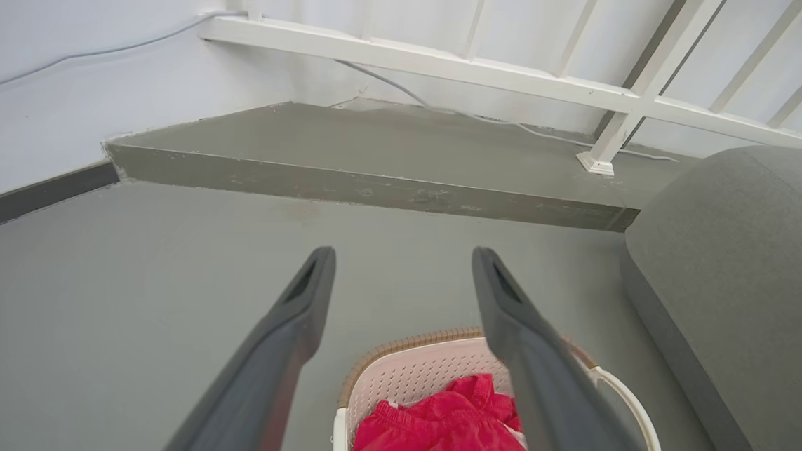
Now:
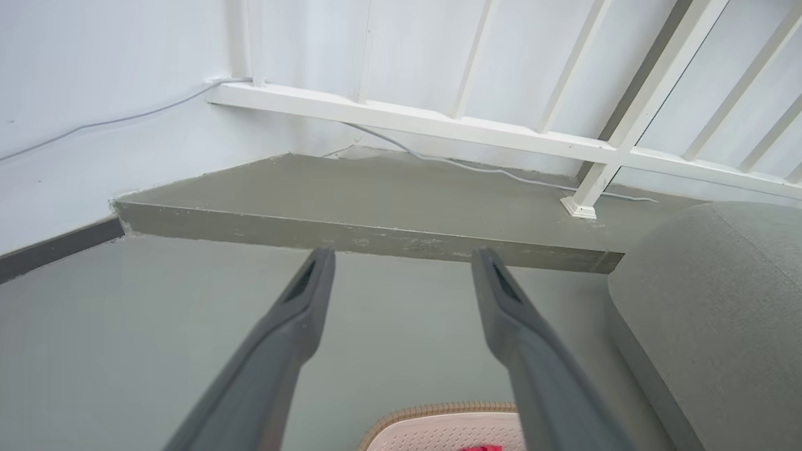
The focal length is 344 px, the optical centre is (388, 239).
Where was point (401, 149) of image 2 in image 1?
[409, 100]
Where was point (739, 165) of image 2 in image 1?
[769, 120]
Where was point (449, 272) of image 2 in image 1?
[455, 226]
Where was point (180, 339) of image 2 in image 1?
[176, 284]
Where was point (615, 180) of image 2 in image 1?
[634, 137]
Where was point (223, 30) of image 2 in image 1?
out of view
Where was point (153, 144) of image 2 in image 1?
[144, 82]
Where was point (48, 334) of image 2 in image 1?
[41, 277]
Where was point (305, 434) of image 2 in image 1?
hidden
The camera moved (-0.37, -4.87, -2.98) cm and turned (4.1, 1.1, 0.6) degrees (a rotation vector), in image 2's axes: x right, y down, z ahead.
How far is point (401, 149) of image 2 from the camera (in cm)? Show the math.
In image 1: (409, 100)
Lens distortion: small
With the camera's turn undone = (409, 100) rotated by (-4.1, -1.1, -0.6) degrees = (401, 128)
Parallax in y = 128 - 149 = -21 px
Pixels from centre = 128 - 239 = -111 px
Depth = (focal length · move down - pixels from centre · move ahead) / parallax = (344 · (-4.87) - (-111) · (-2.98)) / (-21) = (-1675.28 - 330.78) / (-21) = -2006.06 / (-21) = 95.5 cm
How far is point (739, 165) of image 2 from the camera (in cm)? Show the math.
In image 1: (769, 120)
Lens distortion: too large to triangulate
Depth by eye ≈ 83.8 cm
